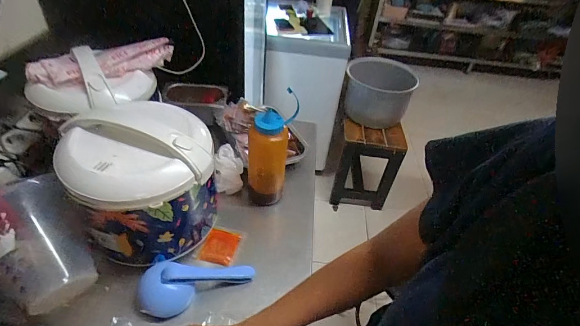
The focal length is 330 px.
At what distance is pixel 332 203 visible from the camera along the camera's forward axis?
170.7 cm

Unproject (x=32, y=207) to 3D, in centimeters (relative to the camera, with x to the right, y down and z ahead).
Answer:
(-41.8, 7.3, 53.2)

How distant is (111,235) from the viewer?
54.5 centimetres

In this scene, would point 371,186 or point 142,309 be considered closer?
point 142,309

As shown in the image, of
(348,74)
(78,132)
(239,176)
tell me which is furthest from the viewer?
(348,74)

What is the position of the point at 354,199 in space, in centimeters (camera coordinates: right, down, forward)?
(33.5, 18.7, 169.2)

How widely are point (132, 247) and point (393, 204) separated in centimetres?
141.7

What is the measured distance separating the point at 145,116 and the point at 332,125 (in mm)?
1345

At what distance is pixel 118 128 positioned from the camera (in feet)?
1.74

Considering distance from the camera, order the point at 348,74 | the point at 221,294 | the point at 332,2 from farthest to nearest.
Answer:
the point at 332,2
the point at 348,74
the point at 221,294

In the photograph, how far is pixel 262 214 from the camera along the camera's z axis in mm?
739

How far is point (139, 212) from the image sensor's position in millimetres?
510

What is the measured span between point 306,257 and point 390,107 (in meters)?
1.33

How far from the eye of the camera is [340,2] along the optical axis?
204.9cm

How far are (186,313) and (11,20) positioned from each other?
86.5cm

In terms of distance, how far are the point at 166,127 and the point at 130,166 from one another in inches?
3.39

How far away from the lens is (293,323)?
0.43 metres

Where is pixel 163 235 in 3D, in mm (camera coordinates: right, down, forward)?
(-217, 124, 562)

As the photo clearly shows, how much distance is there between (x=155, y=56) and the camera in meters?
0.72

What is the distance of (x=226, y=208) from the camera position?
2.380 ft

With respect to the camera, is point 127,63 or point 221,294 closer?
point 221,294

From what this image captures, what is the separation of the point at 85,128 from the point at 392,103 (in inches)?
60.86

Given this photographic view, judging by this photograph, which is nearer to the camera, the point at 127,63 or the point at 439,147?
the point at 439,147
